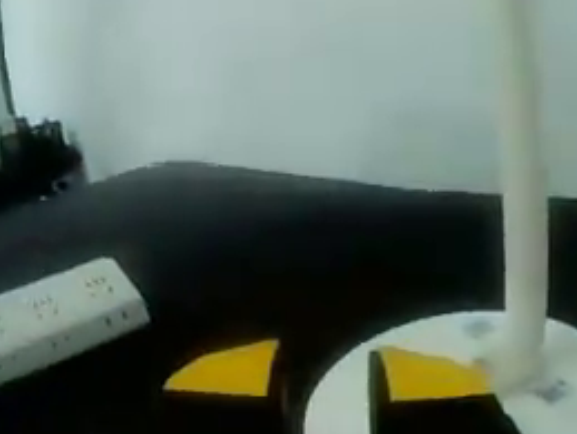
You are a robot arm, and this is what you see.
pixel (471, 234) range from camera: 378 millimeters
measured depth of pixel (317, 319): 307 millimeters
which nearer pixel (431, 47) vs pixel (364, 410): pixel (364, 410)
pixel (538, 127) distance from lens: 148 millimeters
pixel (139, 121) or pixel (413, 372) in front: pixel (413, 372)
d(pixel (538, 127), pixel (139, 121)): 1006 millimeters
